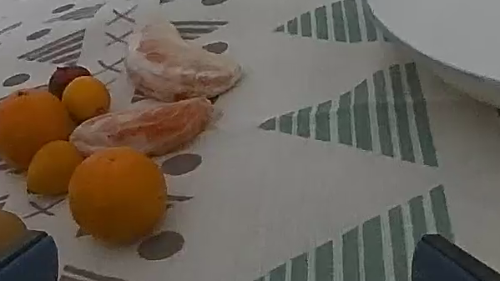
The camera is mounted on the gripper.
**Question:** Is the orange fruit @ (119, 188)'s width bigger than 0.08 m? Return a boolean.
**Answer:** False

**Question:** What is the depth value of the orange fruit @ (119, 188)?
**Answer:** 23.0 cm

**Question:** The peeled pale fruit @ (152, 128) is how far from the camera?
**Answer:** 27.6 cm

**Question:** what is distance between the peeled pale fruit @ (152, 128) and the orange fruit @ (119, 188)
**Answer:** 5.1 cm

